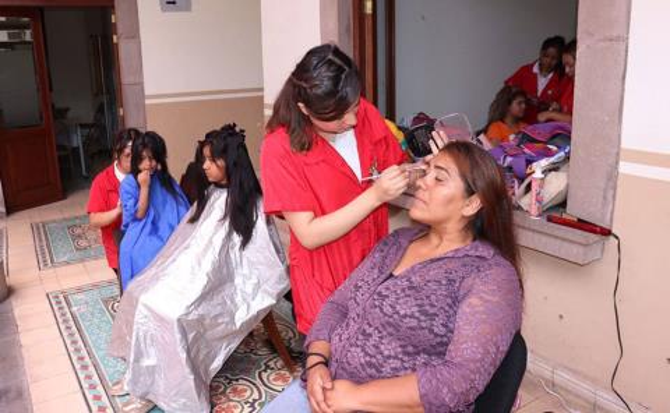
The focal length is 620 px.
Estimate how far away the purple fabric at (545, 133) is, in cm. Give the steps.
Edges: (520, 133), (571, 128)
Physical span ~ 21.6 cm
Span in the image = sqrt((571 - 520)**2 + (133 - 128)**2) = 51 px
Depth = focal length * physical span / span in the image = 620 * 21.6 / 51 = 262.6 cm
